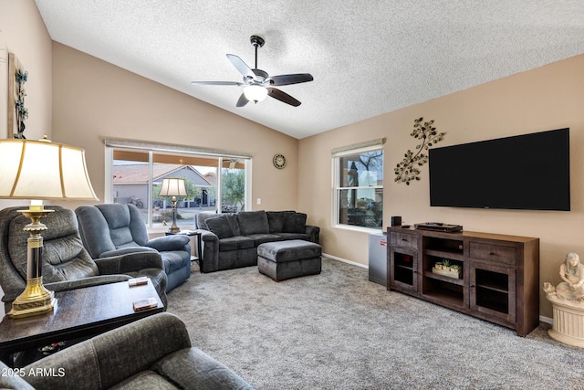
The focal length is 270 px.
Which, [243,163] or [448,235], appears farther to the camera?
[243,163]

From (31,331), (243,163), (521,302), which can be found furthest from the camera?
(243,163)

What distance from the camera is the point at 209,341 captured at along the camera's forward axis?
2250 mm

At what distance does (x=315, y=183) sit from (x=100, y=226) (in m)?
3.84

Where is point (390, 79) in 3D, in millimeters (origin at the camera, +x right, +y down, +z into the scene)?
(1201, -1407, 3344)

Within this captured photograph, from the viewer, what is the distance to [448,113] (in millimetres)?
3434

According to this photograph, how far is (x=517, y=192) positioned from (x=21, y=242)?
13.1ft

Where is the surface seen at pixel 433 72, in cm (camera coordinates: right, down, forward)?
(159, -137, 306)

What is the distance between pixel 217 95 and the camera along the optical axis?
15.2 feet

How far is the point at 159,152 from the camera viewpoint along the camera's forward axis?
185 inches

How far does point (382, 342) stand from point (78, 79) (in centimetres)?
518

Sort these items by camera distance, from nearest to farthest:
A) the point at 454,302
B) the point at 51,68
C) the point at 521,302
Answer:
the point at 521,302 → the point at 454,302 → the point at 51,68

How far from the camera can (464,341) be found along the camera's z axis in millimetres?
2281

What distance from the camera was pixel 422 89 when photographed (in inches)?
135

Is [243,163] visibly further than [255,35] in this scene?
Yes

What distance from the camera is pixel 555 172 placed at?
2.48 m

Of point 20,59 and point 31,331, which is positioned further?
point 20,59

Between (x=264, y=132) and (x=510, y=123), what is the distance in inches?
163

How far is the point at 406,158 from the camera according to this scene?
3.92 metres

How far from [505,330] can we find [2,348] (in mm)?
3429

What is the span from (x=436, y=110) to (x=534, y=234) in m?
1.79

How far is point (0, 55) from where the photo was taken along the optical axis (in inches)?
80.3

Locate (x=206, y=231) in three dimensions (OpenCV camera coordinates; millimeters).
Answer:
(-1401, 599, 4484)
